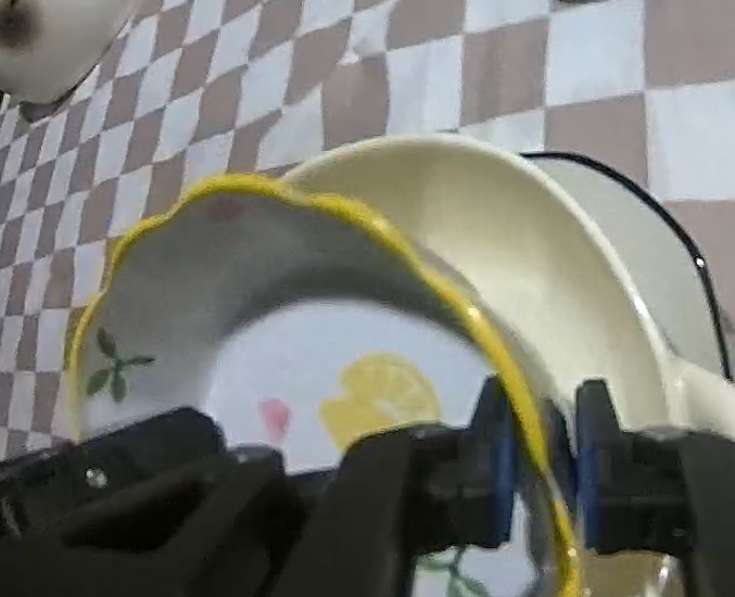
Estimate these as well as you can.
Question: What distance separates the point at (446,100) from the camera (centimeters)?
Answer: 30.2

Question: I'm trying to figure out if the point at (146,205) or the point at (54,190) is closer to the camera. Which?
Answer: point at (146,205)

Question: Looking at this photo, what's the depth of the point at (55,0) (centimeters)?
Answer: 51.5

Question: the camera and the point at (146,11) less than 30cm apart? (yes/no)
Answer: No

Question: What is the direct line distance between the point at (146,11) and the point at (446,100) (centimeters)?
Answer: 31.5

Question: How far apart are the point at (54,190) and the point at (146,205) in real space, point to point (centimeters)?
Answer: 14.7

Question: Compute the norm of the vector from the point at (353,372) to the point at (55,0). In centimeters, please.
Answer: 45.6

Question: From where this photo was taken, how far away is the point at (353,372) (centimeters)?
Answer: 18.4

